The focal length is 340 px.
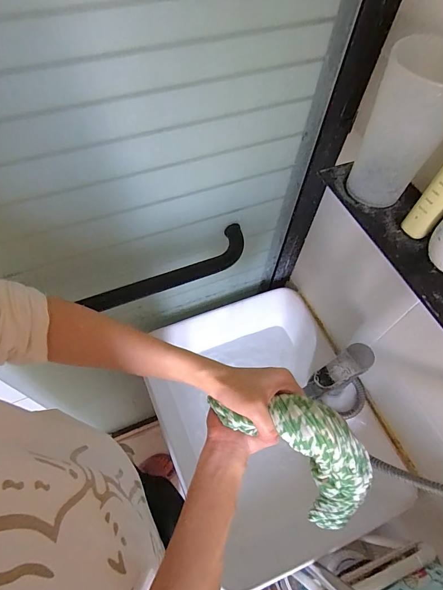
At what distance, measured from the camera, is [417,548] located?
0.434 m

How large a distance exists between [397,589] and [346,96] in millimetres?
603

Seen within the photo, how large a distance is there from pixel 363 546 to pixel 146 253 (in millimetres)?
669

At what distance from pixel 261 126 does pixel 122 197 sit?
18.1 centimetres

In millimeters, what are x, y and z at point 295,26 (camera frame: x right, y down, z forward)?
(66, -240, 348)

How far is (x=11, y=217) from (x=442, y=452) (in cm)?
62.8

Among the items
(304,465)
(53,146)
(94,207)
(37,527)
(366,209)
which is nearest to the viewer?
(37,527)

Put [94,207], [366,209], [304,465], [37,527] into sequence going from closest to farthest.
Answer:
1. [37,527]
2. [366,209]
3. [94,207]
4. [304,465]

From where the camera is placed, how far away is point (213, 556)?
0.899 feet

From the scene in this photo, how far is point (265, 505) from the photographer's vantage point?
0.536 meters

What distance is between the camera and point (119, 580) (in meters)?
0.264

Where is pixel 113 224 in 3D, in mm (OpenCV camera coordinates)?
(-137, -85, 441)

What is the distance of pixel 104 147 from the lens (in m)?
0.363

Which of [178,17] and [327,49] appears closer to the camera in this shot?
[178,17]

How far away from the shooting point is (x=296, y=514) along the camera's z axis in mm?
512

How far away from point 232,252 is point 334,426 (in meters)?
0.295

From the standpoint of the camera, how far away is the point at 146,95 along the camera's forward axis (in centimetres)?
34.1

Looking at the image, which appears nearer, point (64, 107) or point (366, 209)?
point (64, 107)

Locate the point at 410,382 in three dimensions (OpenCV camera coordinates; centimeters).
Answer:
(27.6, 13.2, 48.7)

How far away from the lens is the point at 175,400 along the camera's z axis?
26.41 inches

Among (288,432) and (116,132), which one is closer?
(288,432)

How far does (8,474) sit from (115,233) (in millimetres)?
308

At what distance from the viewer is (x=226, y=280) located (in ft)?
2.143
